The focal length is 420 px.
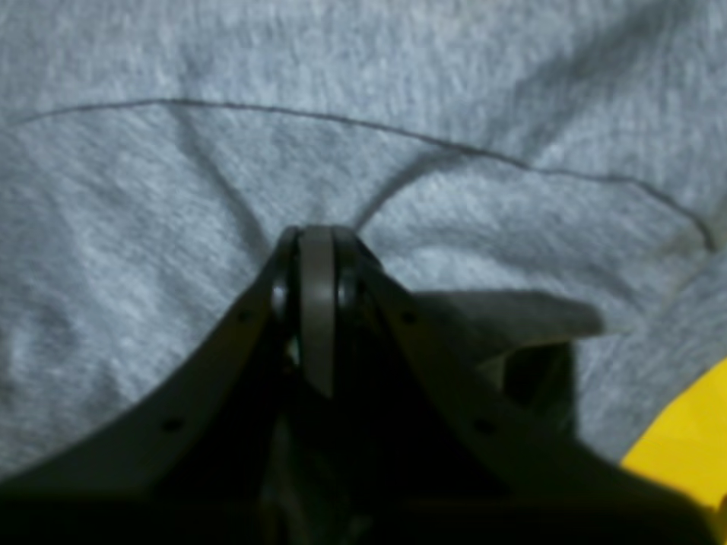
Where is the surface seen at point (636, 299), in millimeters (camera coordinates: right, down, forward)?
(63, 6, 103)

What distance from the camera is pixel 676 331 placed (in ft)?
0.347

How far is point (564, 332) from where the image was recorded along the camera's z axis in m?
0.103

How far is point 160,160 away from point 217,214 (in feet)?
0.078

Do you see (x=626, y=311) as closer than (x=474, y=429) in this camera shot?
No

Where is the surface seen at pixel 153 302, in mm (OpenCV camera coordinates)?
(-63, 9, 118)

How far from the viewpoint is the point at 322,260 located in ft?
0.316

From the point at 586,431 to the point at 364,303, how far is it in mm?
65

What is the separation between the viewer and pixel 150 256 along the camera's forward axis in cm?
11.8

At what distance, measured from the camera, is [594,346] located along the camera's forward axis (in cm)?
10.8

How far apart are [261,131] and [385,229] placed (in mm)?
45

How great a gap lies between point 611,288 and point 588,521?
78 millimetres

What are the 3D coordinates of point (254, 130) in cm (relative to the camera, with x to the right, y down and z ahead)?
(-3.1, -4.1, 11.7)

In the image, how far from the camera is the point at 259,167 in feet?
0.381

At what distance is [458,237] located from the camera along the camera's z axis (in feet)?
0.353

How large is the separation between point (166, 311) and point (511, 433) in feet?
0.323

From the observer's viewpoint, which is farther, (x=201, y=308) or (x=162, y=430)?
(x=201, y=308)

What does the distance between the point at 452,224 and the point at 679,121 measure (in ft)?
0.175

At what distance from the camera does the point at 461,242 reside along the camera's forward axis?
107 millimetres

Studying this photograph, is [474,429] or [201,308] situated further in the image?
[201,308]

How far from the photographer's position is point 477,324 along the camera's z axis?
0.105m
